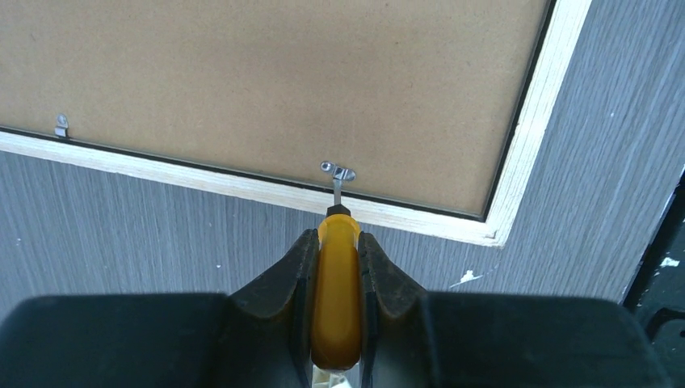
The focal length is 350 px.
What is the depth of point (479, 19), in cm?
17.9
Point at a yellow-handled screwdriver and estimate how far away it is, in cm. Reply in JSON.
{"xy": [341, 333], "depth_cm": 4.6}
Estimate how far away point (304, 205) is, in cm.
23.5
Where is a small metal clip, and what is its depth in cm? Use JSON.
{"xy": [63, 124], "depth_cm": 24.2}
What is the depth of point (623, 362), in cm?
3.1
